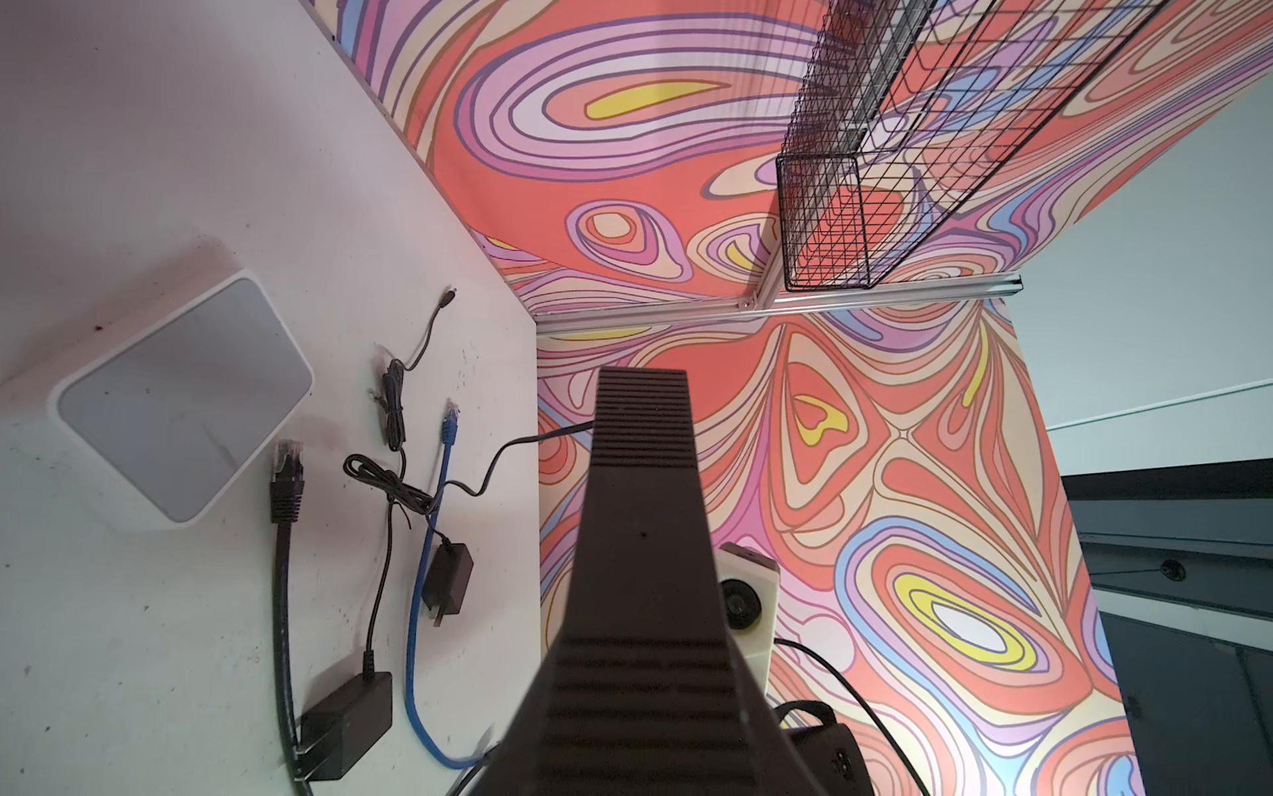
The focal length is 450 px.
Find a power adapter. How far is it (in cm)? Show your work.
Position in the image: (347, 722)
Opposite edges: (321, 700), (369, 748)
Apparent size = sqrt((369 - 321)**2 + (748 - 700)**2) = 68 px
Real size ~ 4.2 cm
Depth = focal length * real size / apparent size = 450 * 4.2 / 68 = 27.8 cm
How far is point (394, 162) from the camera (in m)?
0.406
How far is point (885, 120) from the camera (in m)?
0.508
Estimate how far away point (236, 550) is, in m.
0.230
